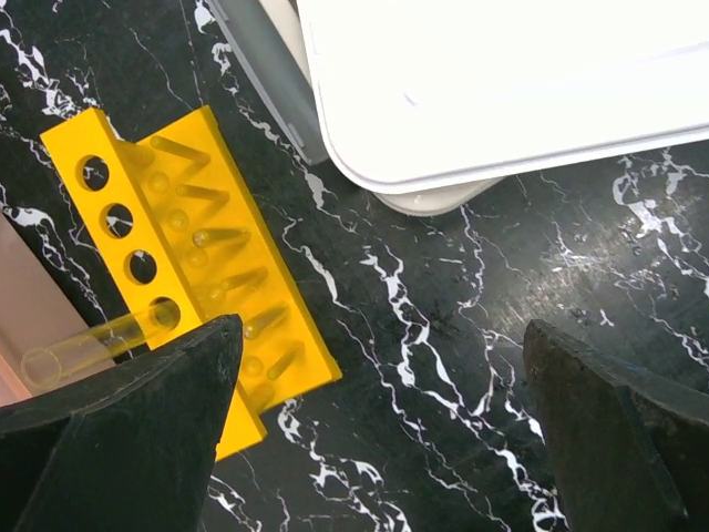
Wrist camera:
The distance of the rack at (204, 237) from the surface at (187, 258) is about 0.042 m.
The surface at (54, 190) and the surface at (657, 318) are 0.489 m apart.
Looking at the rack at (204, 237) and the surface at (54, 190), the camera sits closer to the rack at (204, 237).
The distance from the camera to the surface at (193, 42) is 0.377 m.
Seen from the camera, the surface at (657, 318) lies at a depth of 0.349 m.
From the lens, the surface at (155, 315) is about 0.299 m away.
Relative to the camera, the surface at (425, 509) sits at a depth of 0.389 m.
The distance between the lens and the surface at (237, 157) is 0.381 m.
